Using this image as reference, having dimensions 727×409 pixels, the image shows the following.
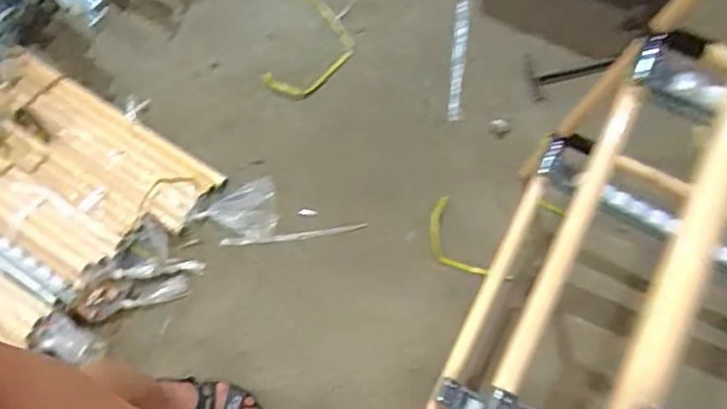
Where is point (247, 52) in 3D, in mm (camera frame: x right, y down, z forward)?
(-296, -390, 1485)

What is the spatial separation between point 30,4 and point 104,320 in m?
0.827

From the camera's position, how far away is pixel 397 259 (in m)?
1.333

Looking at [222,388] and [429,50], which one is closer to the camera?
[222,388]

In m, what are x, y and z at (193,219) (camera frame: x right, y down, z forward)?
(-0.381, 0.033, 1.289)

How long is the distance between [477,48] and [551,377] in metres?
0.806

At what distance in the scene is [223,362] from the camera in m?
1.219

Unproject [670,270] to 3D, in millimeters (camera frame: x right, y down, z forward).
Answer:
(207, 44, 421)

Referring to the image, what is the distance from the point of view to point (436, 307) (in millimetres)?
1284

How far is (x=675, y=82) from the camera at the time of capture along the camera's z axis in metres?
0.796

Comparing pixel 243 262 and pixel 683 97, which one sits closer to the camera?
pixel 683 97

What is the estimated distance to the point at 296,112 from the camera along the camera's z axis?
1.423 m

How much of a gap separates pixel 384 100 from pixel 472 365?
2.220 feet

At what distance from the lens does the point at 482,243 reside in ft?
4.337

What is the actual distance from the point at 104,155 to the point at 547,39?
1104 mm

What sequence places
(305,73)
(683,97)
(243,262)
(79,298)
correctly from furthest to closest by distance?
1. (305,73)
2. (243,262)
3. (79,298)
4. (683,97)

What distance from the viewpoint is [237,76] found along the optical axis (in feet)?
4.812

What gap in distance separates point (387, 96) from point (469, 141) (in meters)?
0.227

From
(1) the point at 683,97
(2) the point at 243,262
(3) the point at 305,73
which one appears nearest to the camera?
(1) the point at 683,97

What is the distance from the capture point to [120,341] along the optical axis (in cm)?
120.2

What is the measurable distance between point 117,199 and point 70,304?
259 millimetres

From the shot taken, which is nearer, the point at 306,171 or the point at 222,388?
the point at 222,388

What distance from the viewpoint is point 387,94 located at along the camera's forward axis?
1.457 m
